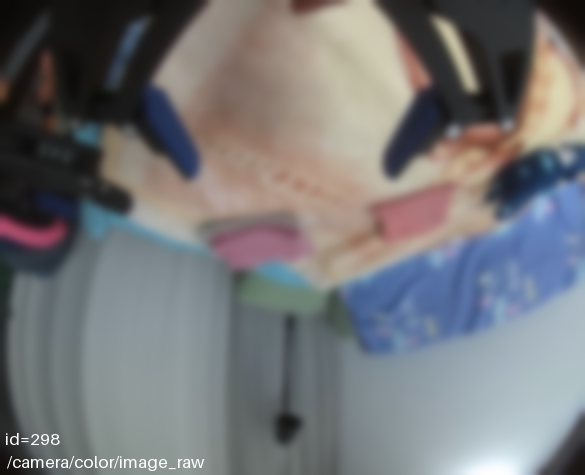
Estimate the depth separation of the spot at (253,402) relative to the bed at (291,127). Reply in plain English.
by 62.0 cm
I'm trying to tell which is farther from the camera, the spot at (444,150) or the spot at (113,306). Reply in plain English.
The spot at (113,306) is the more distant one.
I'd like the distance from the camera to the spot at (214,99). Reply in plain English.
21.5 cm, roughly.
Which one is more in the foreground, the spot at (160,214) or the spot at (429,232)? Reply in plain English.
The spot at (160,214) is nearer the lens.
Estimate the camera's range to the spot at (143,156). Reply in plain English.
Somewhere near 27.7 cm.
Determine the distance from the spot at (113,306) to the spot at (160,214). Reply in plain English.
Estimated: 54.1 cm.
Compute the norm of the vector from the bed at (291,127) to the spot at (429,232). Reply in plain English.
The distance is about 52.4 cm.
